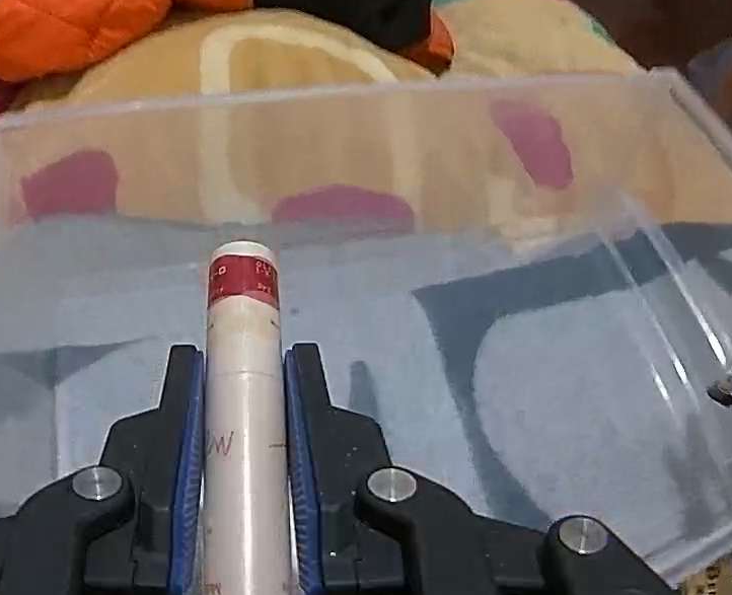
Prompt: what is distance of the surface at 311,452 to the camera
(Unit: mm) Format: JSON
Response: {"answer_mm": 92}

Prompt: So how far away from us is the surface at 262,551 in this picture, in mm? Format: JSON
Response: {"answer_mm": 95}

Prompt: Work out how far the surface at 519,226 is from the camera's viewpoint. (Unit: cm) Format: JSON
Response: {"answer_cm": 26}

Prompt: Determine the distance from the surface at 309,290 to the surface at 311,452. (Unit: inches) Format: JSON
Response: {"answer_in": 5}

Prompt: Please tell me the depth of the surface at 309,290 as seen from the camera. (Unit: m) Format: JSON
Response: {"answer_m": 0.22}

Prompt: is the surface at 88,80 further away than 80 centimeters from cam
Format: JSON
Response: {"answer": false}

